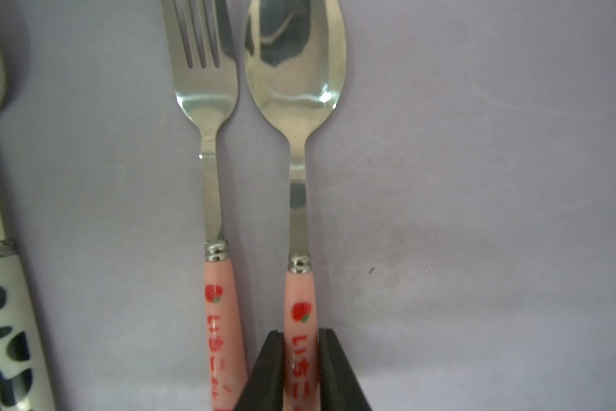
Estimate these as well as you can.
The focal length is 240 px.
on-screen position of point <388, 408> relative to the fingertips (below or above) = below
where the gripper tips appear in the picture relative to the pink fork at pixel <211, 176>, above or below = below
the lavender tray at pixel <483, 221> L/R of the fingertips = right
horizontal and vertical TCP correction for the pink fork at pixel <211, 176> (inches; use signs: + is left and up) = (1, 2)
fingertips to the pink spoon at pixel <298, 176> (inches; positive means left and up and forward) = (0, 2, 1)
